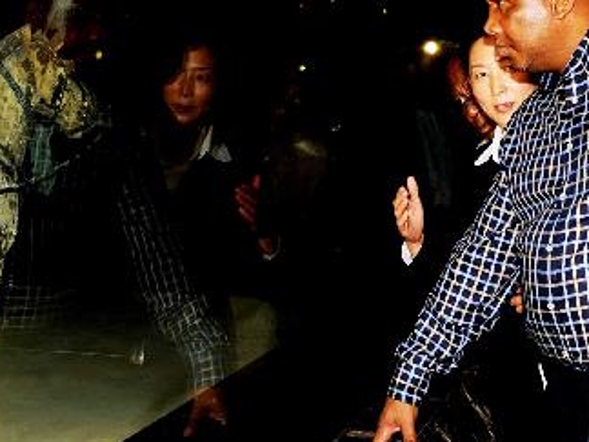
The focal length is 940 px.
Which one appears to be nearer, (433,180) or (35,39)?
(35,39)

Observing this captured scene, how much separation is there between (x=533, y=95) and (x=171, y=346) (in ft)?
10.2

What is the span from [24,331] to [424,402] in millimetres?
2618

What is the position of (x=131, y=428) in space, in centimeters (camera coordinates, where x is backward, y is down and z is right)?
(-452, 100, -78)

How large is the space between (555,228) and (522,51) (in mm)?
578

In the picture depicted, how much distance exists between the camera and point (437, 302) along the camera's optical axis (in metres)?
3.07

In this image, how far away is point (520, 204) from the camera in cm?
289

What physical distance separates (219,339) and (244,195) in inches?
28.8

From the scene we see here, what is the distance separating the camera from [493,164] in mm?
3939

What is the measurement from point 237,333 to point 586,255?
11.2 feet

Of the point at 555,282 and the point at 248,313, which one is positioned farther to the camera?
the point at 248,313

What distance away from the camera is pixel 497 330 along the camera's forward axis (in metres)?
5.61

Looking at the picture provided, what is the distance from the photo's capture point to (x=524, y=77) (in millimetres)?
3557

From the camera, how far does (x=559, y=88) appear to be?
9.19 ft

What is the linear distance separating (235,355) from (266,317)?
2.57 feet

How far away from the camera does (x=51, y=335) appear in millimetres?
5897

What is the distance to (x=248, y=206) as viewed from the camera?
477cm

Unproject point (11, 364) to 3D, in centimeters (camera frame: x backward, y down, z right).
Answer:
(-530, 82, -161)

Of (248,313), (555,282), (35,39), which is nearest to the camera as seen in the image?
(555,282)

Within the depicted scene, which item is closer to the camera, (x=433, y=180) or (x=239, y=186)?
(x=239, y=186)

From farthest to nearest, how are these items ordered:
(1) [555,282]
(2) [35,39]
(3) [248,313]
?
(3) [248,313]
(2) [35,39]
(1) [555,282]

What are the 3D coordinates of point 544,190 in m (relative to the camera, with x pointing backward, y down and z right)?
(-2.76, -0.09, 0.72)

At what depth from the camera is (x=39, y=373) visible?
521 centimetres
